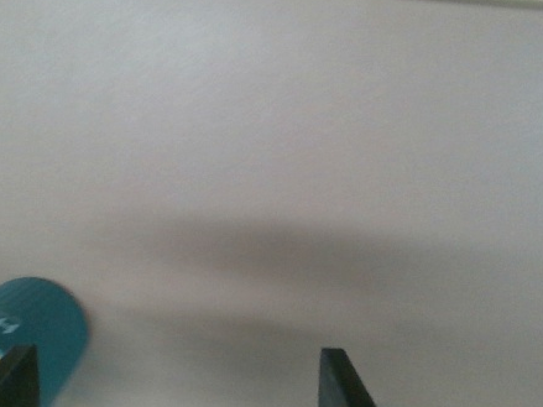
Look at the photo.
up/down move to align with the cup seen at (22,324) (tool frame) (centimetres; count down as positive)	2.8
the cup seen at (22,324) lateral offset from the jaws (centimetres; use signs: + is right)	-9.3
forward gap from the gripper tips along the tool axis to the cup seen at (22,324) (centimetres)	9.3
